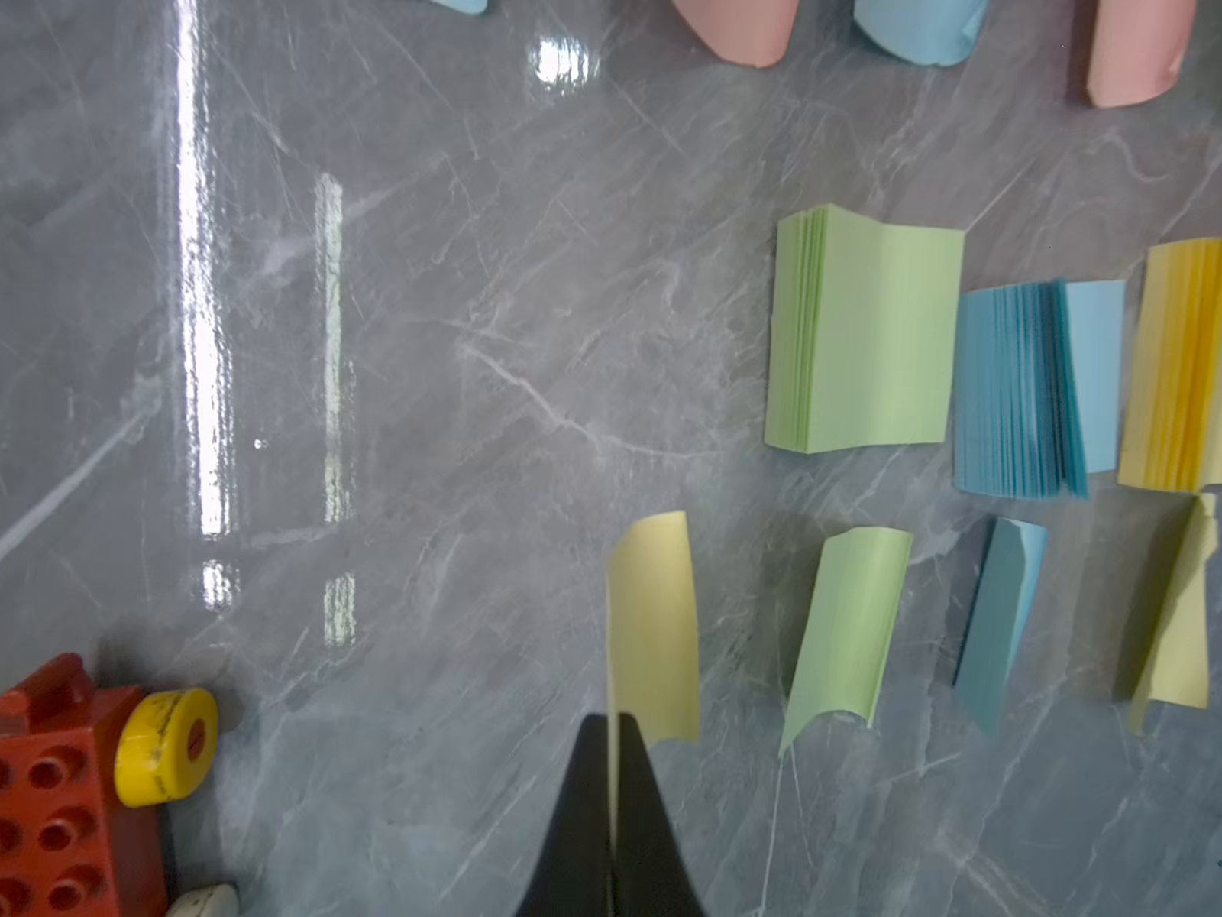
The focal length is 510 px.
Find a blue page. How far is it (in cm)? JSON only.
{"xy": [1019, 539], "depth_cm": 22.0}
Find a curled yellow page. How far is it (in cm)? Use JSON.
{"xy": [1177, 663], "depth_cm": 26.2}
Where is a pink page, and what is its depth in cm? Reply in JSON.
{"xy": [1141, 36], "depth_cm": 21.2}
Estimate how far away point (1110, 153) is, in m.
0.222
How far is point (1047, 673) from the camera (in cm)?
25.1
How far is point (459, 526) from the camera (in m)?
0.176
